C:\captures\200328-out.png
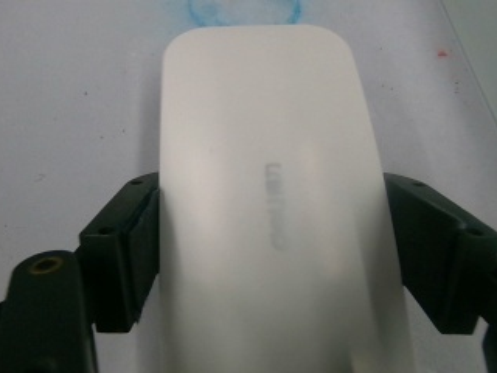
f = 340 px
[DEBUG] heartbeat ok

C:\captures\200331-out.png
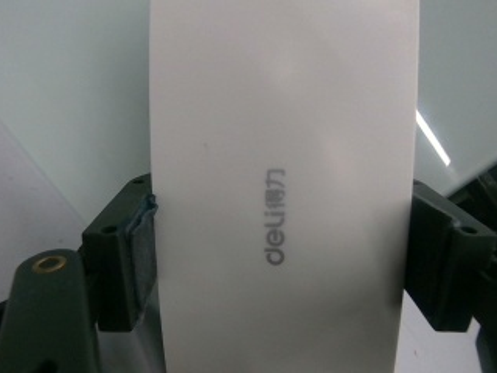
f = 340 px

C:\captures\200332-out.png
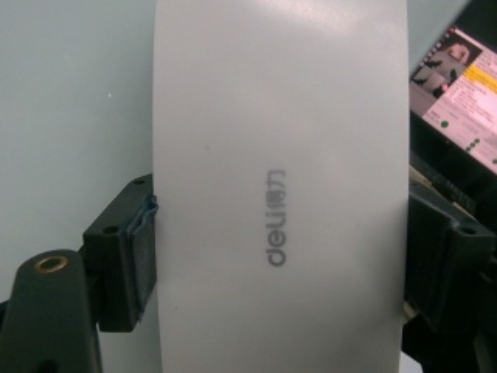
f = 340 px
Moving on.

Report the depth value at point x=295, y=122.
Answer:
8.5 centimeters
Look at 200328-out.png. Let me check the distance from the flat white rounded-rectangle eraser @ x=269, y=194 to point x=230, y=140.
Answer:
1.8 centimeters
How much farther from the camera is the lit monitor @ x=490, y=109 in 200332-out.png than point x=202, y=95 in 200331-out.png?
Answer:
120.4 centimeters
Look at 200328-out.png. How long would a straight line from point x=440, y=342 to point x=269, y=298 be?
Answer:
6.9 centimeters
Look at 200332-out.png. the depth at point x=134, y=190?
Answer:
8.9 centimeters
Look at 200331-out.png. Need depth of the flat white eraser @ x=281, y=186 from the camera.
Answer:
8.4 centimeters
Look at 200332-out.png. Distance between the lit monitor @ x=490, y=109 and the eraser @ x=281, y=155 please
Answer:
153.5 centimeters
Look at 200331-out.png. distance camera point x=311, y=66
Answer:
8.2 centimeters
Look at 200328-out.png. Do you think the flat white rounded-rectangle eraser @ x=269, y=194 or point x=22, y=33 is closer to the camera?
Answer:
The flat white rounded-rectangle eraser @ x=269, y=194
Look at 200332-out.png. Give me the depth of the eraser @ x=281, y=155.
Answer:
8.5 centimeters
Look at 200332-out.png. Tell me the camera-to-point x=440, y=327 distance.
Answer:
7.5 centimeters
